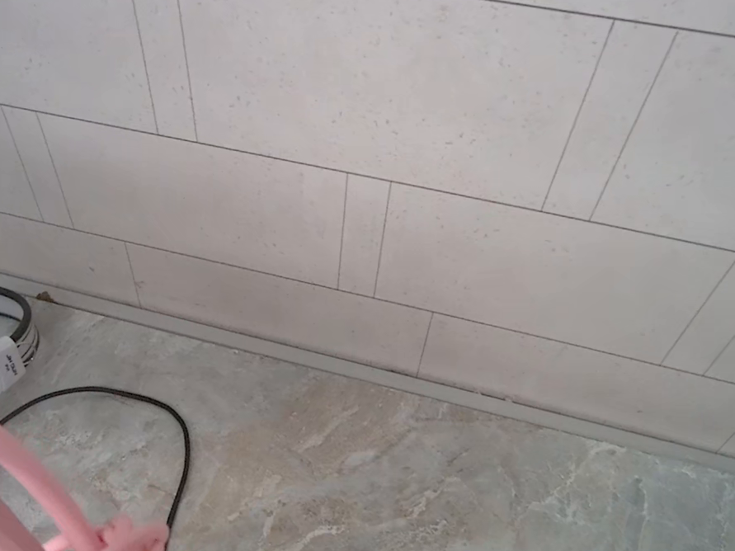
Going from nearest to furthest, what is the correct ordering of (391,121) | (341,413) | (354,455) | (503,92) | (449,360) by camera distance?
(503,92) < (391,121) < (354,455) < (341,413) < (449,360)

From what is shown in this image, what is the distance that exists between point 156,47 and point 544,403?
483mm

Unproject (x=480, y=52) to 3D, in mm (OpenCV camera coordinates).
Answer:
(74, -137, 417)

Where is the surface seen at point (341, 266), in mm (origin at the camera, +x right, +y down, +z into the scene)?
(-29, -4, 554)

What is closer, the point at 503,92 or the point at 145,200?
the point at 503,92

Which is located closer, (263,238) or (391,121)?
(391,121)

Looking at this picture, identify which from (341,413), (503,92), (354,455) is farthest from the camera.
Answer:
(341,413)

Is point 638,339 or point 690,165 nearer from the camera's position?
point 690,165

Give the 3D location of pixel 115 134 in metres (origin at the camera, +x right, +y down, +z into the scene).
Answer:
(-0.233, -0.117, 0.518)

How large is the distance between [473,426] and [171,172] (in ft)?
1.223

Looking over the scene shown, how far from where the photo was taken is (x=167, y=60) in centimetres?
46.6

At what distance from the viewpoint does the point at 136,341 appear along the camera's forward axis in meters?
0.583

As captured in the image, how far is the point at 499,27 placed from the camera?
406 millimetres

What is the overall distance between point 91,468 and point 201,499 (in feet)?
0.357

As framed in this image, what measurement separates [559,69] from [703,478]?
38.4 cm

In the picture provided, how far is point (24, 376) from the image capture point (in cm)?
53.4

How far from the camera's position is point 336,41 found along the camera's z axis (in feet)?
1.420

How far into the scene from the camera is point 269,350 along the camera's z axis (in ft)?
1.962

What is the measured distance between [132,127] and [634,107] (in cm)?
40.3

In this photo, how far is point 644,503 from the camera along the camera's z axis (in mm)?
510

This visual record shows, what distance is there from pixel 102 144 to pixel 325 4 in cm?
25.1

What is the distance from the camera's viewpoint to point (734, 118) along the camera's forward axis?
16.09 inches

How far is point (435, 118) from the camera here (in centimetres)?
45.0
